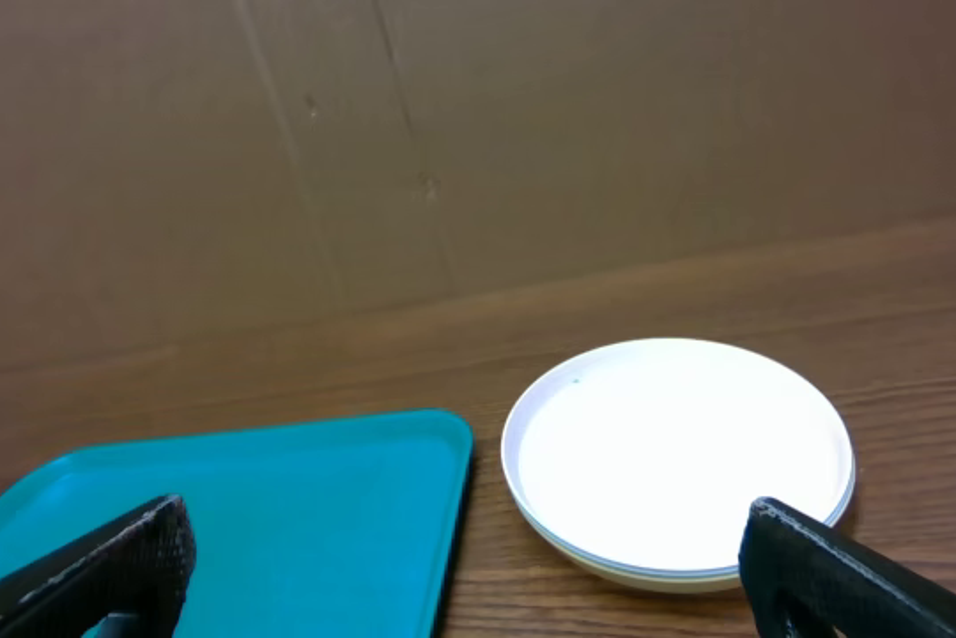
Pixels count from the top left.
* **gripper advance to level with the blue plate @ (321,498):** 0.237 m
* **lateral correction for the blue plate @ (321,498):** Left
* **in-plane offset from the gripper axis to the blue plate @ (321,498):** Left by 0.100 m, down by 0.208 m
